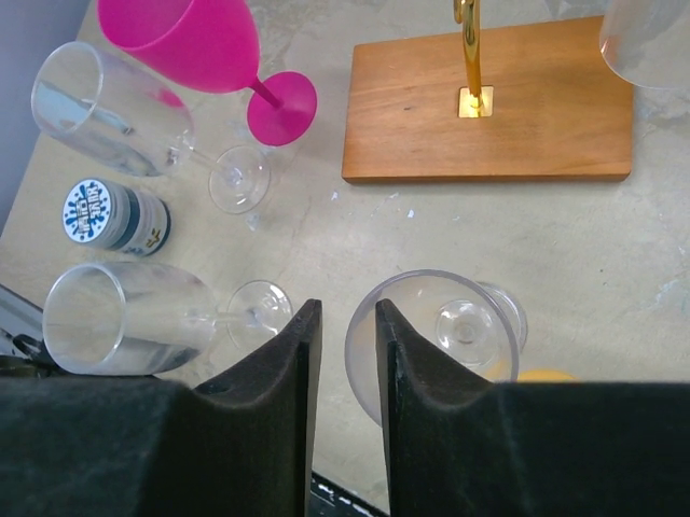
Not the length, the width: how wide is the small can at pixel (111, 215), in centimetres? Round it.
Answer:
About 6 cm
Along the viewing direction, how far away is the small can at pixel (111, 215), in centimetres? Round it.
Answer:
About 37 cm
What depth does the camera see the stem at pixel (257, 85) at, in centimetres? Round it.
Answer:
About 36 cm
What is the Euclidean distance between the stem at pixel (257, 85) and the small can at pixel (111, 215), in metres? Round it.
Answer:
About 0.17 m
